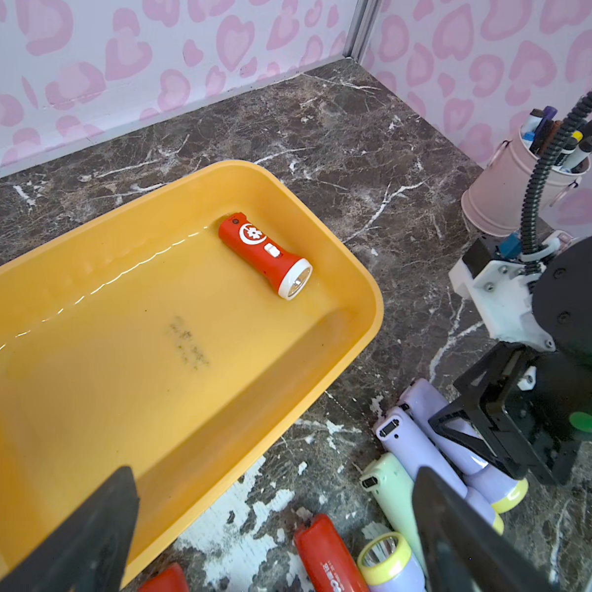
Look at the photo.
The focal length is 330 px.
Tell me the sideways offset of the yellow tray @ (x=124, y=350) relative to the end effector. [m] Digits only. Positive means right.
-0.150

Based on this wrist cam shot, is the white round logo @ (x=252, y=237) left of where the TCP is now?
Yes.

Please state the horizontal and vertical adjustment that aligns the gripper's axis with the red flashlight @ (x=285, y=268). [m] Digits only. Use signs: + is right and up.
[0.012, -0.050]

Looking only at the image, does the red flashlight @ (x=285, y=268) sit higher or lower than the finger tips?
Higher.

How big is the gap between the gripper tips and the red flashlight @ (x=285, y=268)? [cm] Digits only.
27.1

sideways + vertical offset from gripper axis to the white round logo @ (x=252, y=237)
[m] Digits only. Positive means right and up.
[-0.024, -0.030]

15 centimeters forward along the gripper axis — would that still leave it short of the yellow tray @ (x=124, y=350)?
Yes.

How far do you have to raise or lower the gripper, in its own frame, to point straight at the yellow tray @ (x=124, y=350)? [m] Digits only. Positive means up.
-0.110

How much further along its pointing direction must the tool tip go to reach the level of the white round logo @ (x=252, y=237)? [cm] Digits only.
30.3

